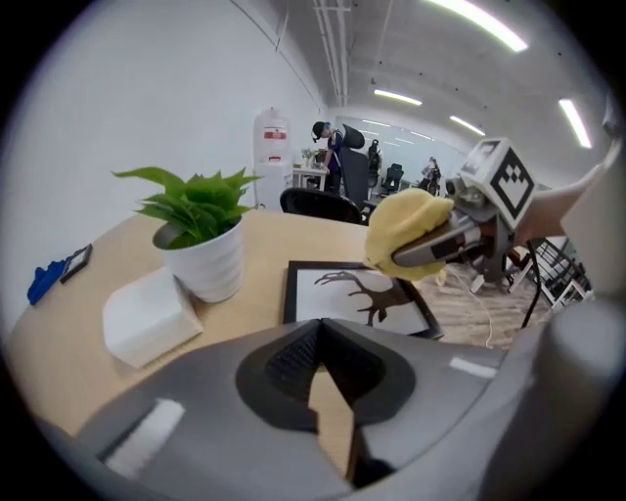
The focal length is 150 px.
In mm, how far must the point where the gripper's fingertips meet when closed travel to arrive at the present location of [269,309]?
92

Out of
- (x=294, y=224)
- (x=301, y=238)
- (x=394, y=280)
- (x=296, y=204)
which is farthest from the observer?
(x=296, y=204)

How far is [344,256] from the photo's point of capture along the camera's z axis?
27.7 centimetres

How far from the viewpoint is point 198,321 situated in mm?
135

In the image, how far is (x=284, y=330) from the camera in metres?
0.087

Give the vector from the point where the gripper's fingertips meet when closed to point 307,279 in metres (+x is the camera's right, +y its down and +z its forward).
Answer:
(-0.017, -0.010, 0.102)

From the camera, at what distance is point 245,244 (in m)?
0.285

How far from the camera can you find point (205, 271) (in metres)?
0.129

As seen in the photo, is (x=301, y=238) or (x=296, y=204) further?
(x=296, y=204)

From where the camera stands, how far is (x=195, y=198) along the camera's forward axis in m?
0.108

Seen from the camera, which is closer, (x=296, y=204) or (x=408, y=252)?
(x=408, y=252)

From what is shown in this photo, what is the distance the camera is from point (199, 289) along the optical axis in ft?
0.467

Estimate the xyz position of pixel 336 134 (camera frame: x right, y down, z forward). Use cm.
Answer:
(28.1, -137.9, 149.7)

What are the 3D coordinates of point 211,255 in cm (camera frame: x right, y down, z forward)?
(-9.7, 0.6, 12.4)

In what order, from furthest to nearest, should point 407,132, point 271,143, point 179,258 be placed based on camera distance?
point 407,132 > point 271,143 > point 179,258

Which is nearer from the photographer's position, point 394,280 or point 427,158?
point 394,280

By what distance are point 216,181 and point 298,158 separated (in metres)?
2.521

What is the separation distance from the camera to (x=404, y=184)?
3.626m

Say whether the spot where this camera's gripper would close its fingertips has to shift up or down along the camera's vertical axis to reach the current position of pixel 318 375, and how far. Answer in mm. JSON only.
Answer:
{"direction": "down", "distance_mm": 73}

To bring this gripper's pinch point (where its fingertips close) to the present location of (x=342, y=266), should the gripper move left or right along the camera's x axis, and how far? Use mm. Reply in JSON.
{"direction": "right", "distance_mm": 41}

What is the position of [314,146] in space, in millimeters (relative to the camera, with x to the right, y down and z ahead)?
(17, -1835, 2310)

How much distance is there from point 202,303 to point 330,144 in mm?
2046

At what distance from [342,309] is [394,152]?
188.14 inches

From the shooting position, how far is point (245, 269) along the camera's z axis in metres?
0.228

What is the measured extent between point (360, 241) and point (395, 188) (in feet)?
14.321

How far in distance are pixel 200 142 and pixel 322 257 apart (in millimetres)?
986

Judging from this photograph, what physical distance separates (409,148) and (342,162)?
4.006m
